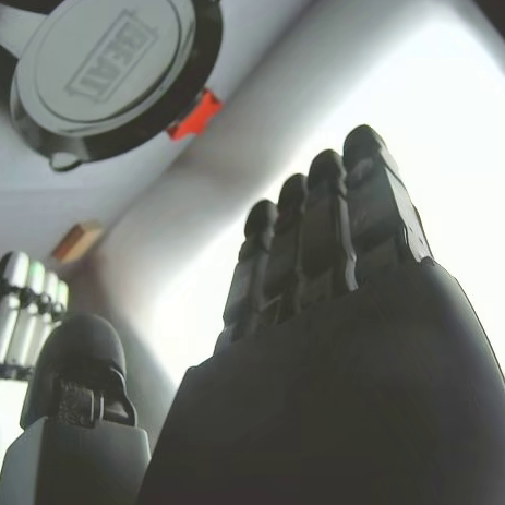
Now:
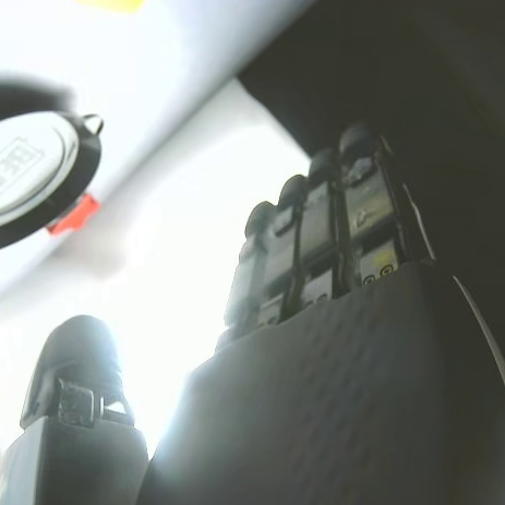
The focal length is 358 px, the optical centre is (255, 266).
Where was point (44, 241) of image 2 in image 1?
[165, 146]
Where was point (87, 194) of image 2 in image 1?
[208, 90]
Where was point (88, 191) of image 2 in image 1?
[209, 86]
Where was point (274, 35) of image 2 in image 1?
out of view
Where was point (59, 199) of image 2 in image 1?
[177, 95]
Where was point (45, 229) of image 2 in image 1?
[165, 133]
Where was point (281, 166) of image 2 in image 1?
[457, 44]
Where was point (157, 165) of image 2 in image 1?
[289, 51]
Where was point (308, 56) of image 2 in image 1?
out of view
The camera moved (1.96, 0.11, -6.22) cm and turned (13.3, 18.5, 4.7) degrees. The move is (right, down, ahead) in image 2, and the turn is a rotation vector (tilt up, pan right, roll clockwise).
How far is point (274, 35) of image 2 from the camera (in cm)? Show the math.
Match in image 1: out of view, so can't triangulate
Depth by eye ≈ 49.5 cm
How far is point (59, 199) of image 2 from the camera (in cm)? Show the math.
Match in image 1: (177, 95)
Lens distortion: small
Corrected for the turn = (177, 95) rotated by (-13.3, -18.5, -4.7) degrees = (42, 185)
Shift in x = 42 − 59 = -17 px
Pixels from centre = 42 − 255 = -213 px
Depth = (focal length × move right − pixels from centre × move ahead) / shift = (358 × 1.96 − (-213) × (-6.22)) / (-17) = (701.68 − 1324.86) / (-17) = -623.18 / (-17) = 36.7 cm
